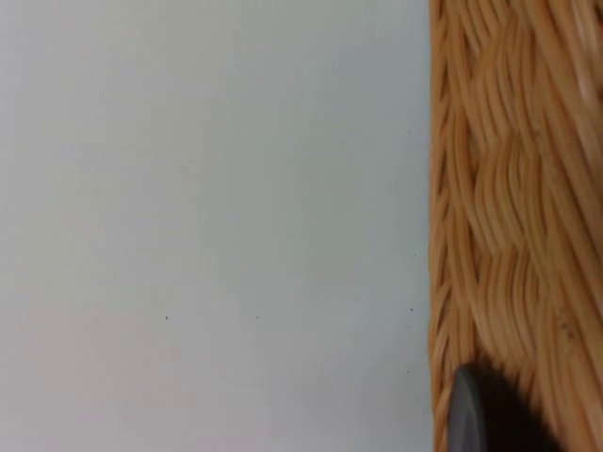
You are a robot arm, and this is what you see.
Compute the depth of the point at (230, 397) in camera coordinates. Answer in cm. 22.7 cm.
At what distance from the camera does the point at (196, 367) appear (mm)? 222 mm.
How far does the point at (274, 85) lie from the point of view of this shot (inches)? 9.5 in.
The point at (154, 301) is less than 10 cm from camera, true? No.
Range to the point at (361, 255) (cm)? 24.8 cm.
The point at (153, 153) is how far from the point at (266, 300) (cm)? 7.3 cm.
